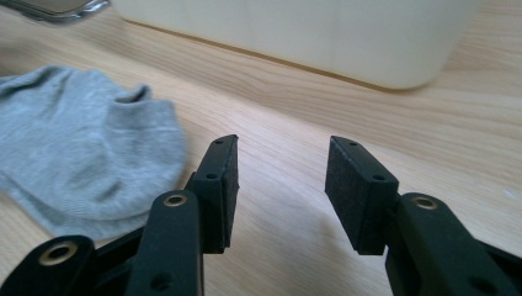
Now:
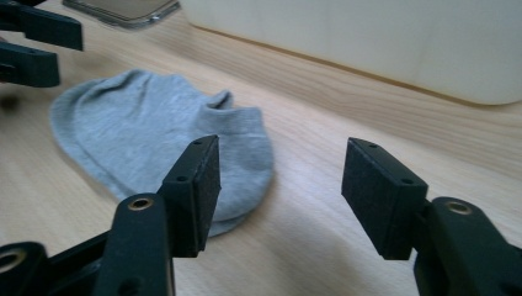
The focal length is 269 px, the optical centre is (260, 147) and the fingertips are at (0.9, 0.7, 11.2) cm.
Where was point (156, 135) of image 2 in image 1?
[66, 133]
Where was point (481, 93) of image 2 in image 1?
[391, 78]
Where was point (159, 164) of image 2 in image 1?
[60, 163]
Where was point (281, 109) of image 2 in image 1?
[205, 101]
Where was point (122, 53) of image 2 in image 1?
[45, 50]
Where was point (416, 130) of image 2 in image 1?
[333, 116]
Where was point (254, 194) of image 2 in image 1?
[161, 188]
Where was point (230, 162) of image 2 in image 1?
[143, 157]
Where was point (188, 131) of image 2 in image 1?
[100, 127]
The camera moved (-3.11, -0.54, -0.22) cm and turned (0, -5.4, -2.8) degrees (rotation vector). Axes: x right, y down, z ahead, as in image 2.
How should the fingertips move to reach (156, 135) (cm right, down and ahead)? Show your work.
Same point in image 1: (66, 133)
Lens distortion: small
Without the rotation = (66, 133) rotated by (0, 5.4, 2.8) degrees = (103, 126)
Parallax in x = 103 - 156 = -53 px
Pixels from centre = 103 - 260 = -157 px
Depth = (focal length × move right - pixels from centre × move ahead) / parallax = (269 × (-3.11) - (-157) × (-0.22)) / (-53) = (-836.59 - 34.54) / (-53) = -871.13 / (-53) = 16.4 cm
Right of the camera = (x - centre x) × depth / focal length = (156 - 260) × 16.4 / 269 = -6.3 cm
Down from the camera = (y - centre y) × depth / focal length = (135 - 147) × 16.4 / 269 = -0.7 cm
Offset = (right, down, depth) - fingertips = (-6.3, -0.7, 16.4) - (0.9, 0.7, 11.2) = (-7.2, -1.4, 5.2) cm
Between the fingers? no
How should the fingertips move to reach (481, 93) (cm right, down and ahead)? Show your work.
Same point in image 1: (391, 78)
Lens distortion: small
Without the rotation = (391, 78) rotated by (0, 5.4, 2.8) degrees = (427, 82)
Parallax in x = 427 - 481 = -54 px
Pixels from centre = 427 - 260 = 167 px
Depth = (focal length × move right - pixels from centre × move ahead) / parallax = (269 × (-3.11) - 167 × (-0.22)) / (-54) = (-836.59 - (-36.74)) / (-54) = -799.85 / (-54) = 14.8 cm
Right of the camera = (x - centre x) × depth / focal length = (481 - 260) × 14.8 / 269 = 12.2 cm
Down from the camera = (y - centre y) × depth / focal length = (93 - 147) × 14.8 / 269 = -3.0 cm
Offset = (right, down, depth) - fingertips = (12.2, -3.0, 14.8) - (0.9, 0.7, 11.2) = (11.3, -3.7, 3.6) cm
Between the fingers? no
